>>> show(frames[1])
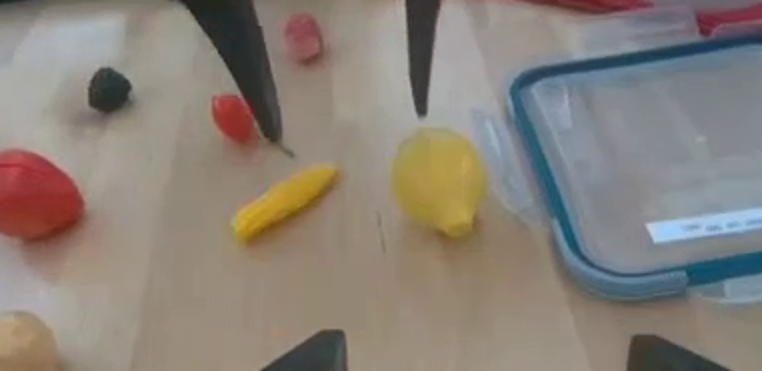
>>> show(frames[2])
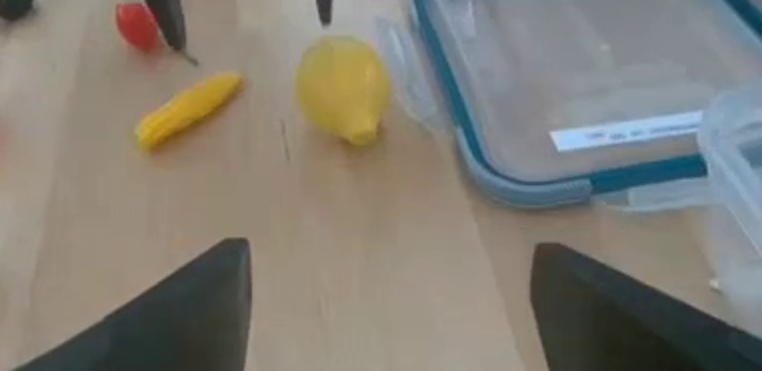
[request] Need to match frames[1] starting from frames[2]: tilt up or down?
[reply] up
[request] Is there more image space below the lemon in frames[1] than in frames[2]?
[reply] no
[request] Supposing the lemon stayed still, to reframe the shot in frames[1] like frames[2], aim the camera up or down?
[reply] down
